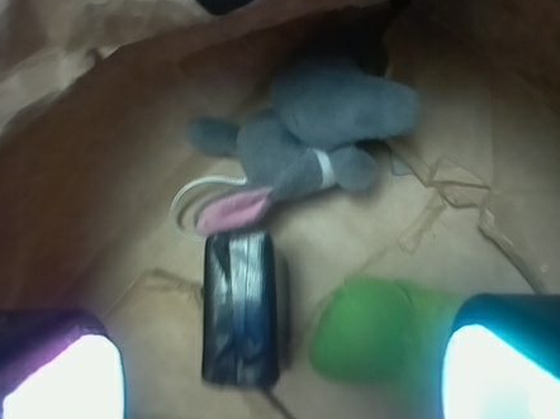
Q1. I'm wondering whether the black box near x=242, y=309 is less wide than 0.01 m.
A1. no

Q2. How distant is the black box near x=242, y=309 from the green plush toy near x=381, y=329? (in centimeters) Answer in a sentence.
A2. The vector from the green plush toy near x=381, y=329 to the black box near x=242, y=309 has a length of 4.5 cm.

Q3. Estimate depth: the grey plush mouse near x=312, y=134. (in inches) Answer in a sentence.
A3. In this image, the depth of the grey plush mouse near x=312, y=134 is roughly 5.4 in.

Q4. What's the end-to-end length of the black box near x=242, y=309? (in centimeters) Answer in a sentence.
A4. In the real world, the longest dimension of the black box near x=242, y=309 is about 4.7 cm.

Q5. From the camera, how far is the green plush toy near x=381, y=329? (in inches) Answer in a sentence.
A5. The distance between the lens and the green plush toy near x=381, y=329 is 5.2 in.

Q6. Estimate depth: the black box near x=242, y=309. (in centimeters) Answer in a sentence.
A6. Relative to the camera, the black box near x=242, y=309 sits at a depth of 12.7 cm.

